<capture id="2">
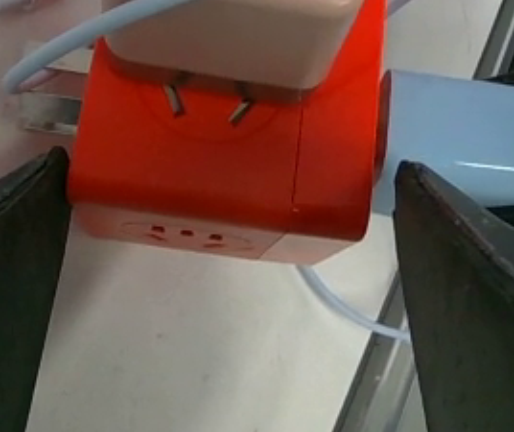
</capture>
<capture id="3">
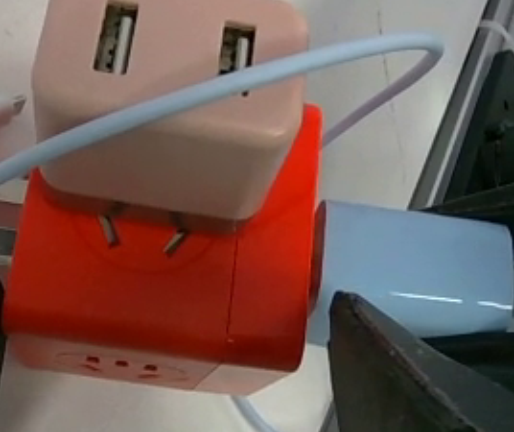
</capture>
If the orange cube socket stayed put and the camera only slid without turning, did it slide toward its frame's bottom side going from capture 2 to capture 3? no
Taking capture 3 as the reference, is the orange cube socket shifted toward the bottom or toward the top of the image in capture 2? toward the top
